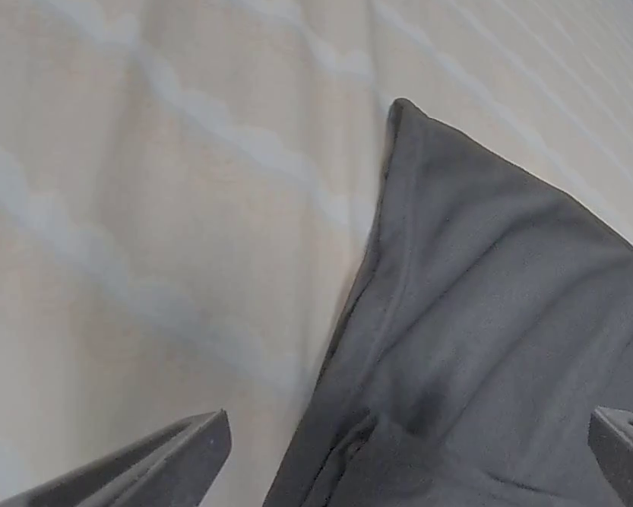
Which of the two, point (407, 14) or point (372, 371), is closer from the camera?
point (372, 371)

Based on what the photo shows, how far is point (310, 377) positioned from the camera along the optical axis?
0.500 ft

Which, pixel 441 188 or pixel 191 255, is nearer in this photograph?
pixel 191 255

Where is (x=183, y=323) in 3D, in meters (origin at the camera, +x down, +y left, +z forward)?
(0.025, 0.048, 0.142)

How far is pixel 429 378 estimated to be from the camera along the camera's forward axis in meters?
0.163

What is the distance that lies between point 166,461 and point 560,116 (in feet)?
1.202

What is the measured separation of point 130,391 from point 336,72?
176 millimetres

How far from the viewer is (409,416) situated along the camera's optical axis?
0.154m

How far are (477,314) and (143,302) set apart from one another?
14.7 centimetres

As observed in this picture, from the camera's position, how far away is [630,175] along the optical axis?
324 millimetres

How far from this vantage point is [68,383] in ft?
0.394

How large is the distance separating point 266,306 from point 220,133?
76 mm

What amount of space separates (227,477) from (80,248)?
0.093 metres

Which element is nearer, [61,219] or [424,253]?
[61,219]

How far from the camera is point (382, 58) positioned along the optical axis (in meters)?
0.219

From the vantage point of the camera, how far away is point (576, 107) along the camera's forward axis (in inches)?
12.32

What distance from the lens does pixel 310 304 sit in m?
0.162

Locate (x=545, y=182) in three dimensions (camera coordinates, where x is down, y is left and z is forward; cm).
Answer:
(-4.8, -15.2, 23.2)

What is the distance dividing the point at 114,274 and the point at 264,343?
5.9cm

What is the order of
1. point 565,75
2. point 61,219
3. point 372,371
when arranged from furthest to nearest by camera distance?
1. point 565,75
2. point 372,371
3. point 61,219

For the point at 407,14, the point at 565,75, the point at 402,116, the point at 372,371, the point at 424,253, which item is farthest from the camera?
the point at 565,75

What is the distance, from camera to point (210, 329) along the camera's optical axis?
14.5 cm

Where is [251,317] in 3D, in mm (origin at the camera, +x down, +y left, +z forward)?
(24, 25, 152)
